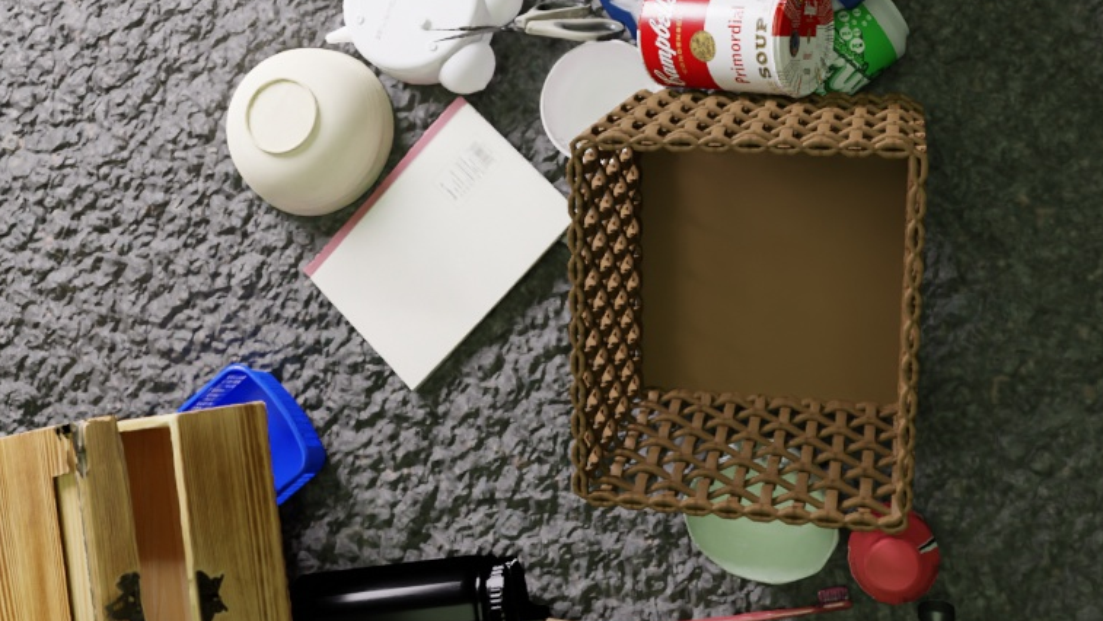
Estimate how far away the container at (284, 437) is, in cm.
113.4
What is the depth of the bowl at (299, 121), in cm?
116.0
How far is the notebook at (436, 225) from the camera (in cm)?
114.0
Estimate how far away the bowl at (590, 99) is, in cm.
110.7
